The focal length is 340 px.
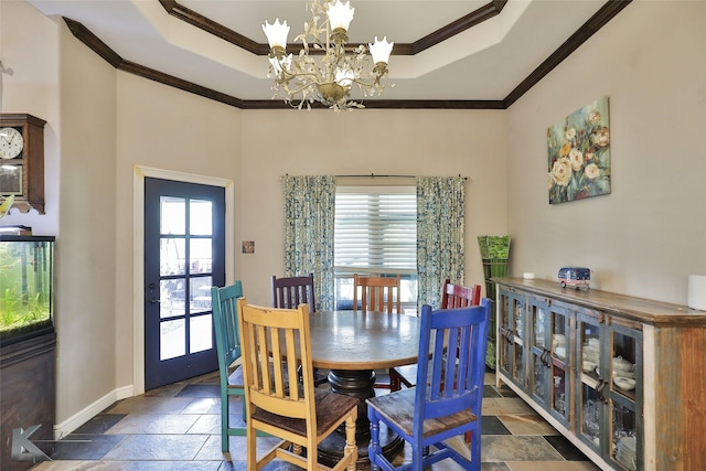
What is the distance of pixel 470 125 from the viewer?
409 centimetres

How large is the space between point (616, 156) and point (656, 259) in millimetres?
768

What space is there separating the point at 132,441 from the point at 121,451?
11cm

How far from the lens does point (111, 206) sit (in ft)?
10.1

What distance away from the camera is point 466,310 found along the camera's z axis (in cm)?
170

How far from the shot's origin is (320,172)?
4.09 metres

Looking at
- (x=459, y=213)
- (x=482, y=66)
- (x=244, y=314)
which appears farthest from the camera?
(x=459, y=213)

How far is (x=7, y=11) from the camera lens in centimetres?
249

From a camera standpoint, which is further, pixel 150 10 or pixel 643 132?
pixel 150 10

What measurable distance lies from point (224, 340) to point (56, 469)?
4.24 feet

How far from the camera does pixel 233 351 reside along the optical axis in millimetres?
2447

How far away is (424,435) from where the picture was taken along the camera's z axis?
169 cm

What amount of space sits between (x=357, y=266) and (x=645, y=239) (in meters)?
2.64

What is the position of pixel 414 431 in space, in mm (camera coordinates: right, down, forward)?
(297, 952, 1660)

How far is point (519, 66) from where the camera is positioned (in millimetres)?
3266

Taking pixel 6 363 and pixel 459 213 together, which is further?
pixel 459 213

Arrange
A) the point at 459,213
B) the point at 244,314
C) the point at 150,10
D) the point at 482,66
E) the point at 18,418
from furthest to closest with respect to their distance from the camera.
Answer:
the point at 459,213 → the point at 482,66 → the point at 150,10 → the point at 18,418 → the point at 244,314

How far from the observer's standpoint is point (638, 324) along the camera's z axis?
1.70 m

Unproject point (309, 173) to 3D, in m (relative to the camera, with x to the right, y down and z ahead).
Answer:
(-0.52, -0.74, 4.09)

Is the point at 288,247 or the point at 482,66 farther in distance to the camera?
the point at 288,247

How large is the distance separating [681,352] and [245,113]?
4.28 m

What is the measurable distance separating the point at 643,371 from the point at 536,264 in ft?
6.01

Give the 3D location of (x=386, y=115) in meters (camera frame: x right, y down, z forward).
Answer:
(0.40, -1.43, 4.08)
